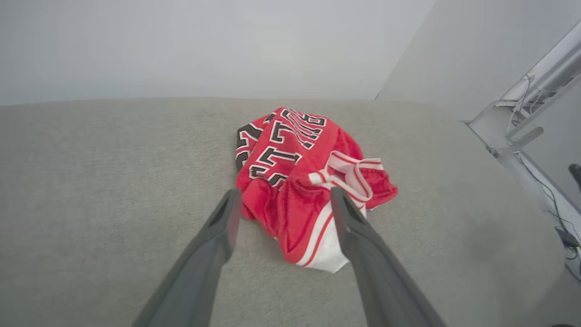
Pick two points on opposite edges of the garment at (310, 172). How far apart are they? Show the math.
Actual size ≈ 16.0 cm
Edges: (264, 230), (345, 131)
Size in pixels = sqrt((345 - 264)^2 + (230 - 131)^2) = 128 px
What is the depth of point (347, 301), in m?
0.240
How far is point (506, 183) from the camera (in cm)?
46.4
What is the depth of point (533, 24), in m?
0.840
